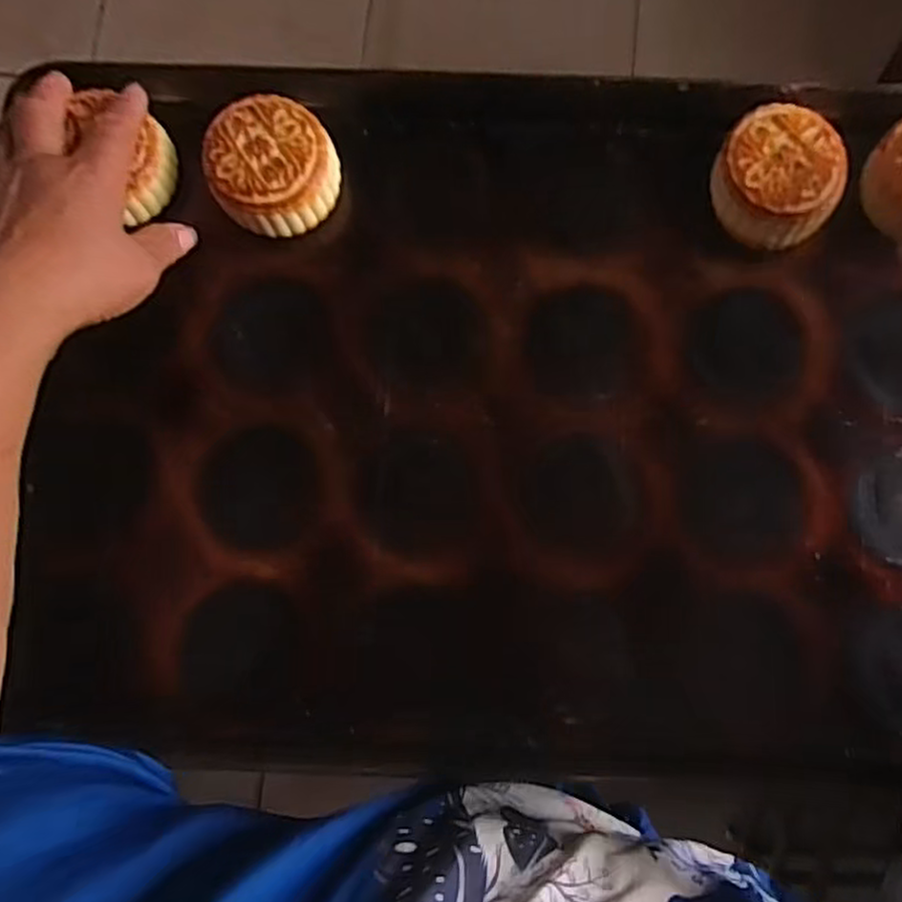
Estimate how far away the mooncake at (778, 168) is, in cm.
40.0
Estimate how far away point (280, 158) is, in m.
0.389
